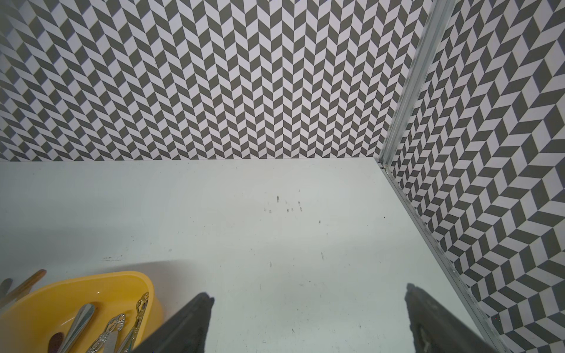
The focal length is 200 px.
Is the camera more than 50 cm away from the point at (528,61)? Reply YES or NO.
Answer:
NO
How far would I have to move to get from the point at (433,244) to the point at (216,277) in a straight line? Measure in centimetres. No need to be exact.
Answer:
Approximately 48 cm
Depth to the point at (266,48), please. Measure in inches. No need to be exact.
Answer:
Approximately 17 in
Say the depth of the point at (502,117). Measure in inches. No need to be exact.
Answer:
Approximately 13 in
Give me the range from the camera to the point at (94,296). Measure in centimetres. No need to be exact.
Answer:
Approximately 27 cm
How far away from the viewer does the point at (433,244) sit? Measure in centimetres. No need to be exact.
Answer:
Approximately 47 cm
